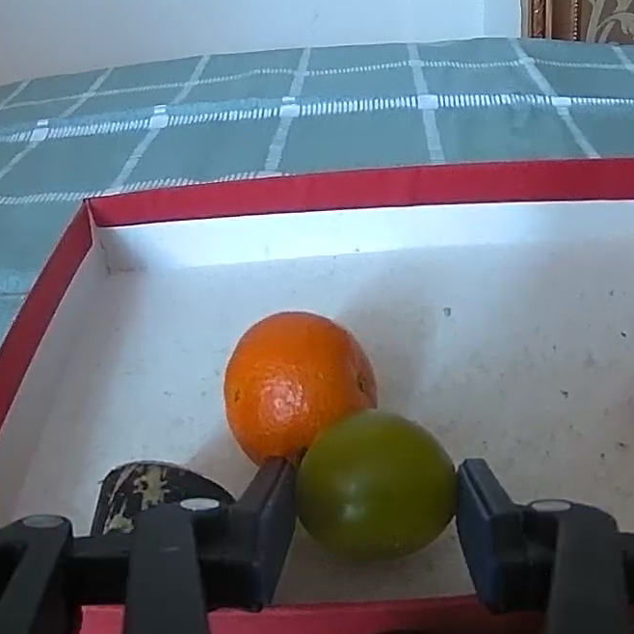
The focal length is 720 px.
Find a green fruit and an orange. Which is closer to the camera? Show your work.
Green fruit: at (377, 501), depth: about 13.2 cm
Orange: at (299, 383), depth: about 17.0 cm
Comparison: 13.2 < 17.0
Closer: green fruit
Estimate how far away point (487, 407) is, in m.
0.216
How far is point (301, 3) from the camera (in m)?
0.792
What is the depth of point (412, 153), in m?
0.393
